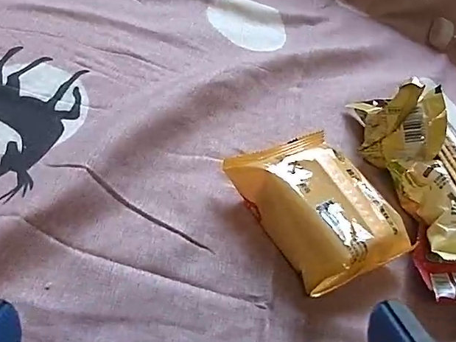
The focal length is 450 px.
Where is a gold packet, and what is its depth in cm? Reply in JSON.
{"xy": [331, 225], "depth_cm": 20.8}
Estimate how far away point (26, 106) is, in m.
0.22
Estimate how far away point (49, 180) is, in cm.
19.6
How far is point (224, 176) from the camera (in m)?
0.24
